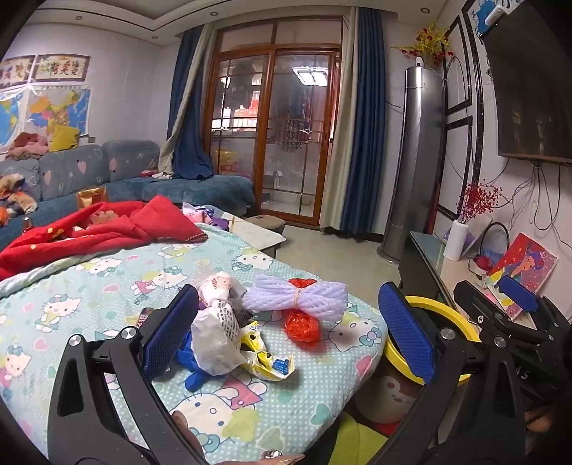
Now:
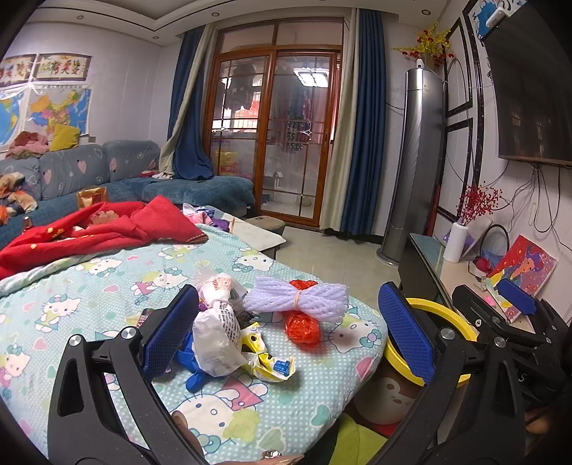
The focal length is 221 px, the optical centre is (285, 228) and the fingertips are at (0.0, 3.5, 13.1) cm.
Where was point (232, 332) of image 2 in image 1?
[231, 331]
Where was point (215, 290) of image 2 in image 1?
[214, 289]
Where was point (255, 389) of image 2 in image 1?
[254, 388]
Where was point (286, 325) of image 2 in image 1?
[286, 323]
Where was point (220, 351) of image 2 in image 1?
[219, 350]
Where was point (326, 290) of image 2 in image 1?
[325, 288]
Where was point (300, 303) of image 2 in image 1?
[299, 302]
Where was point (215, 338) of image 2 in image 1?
[214, 337]
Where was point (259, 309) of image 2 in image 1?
[259, 308]
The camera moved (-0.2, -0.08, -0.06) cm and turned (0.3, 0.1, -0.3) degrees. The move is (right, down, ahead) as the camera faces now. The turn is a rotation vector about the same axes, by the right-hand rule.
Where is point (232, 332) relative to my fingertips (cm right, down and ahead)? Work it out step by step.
Same point in image 1: (231, 331)
Lens distortion: too large to triangulate
Depth: about 21.5 cm
Right of the camera: about -5.7 cm
Down from the camera: about 11.3 cm
Offset = (right, down, depth) - fingertips = (-5.7, 11.3, 21.5) - (0.0, 3.5, 13.1) = (-5.7, 7.8, 8.4) cm
Between the fingers? no
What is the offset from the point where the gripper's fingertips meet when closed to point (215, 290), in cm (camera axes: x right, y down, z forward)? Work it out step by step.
Same point in image 1: (214, 289)
Lens distortion: small
Without the rotation = (214, 289) rotated by (-0.3, -0.1, 0.3) degrees = (213, 290)
Shift in x = 213 - 215 = -2 px, too small to triangulate
Depth: about 27.8 cm
Right of the camera: about -9.4 cm
Down from the camera: about 8.4 cm
Offset = (right, down, depth) - fingertips = (-9.4, 8.4, 27.8) - (0.0, 3.5, 13.1) = (-9.4, 4.9, 14.7) cm
Between the fingers? no
